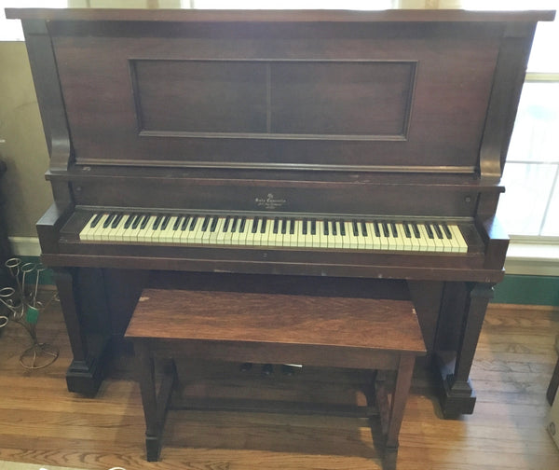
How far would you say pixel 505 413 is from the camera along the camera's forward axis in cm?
198

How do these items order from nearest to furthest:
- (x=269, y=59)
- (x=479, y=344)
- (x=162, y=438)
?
(x=269, y=59) < (x=162, y=438) < (x=479, y=344)

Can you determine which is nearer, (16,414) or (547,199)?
(16,414)

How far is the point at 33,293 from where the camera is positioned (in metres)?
2.58

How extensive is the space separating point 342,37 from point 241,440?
1.36 m

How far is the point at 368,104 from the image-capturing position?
1.63m

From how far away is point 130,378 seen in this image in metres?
2.11

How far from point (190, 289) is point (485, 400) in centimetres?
122

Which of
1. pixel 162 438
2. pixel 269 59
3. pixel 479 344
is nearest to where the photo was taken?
pixel 269 59

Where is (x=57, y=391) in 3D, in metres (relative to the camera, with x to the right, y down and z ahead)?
(-0.86, 0.60, 2.06)

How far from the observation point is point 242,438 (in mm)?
1872

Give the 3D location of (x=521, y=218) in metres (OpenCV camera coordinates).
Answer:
(1.12, -0.08, 2.47)

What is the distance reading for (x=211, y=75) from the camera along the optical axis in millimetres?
1612

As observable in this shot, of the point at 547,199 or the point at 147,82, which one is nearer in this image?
the point at 147,82

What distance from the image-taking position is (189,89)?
1.64 m

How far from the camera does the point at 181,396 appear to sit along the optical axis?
2.03 meters

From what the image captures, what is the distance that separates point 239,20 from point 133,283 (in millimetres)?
1037

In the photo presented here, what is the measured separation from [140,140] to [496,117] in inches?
43.3

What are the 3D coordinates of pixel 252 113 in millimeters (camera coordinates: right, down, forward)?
(-86, -378, 1657)

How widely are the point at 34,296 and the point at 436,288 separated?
1.71m

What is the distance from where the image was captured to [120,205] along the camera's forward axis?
1747 mm

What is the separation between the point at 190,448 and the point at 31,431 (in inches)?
22.8

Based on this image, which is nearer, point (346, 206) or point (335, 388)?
point (346, 206)
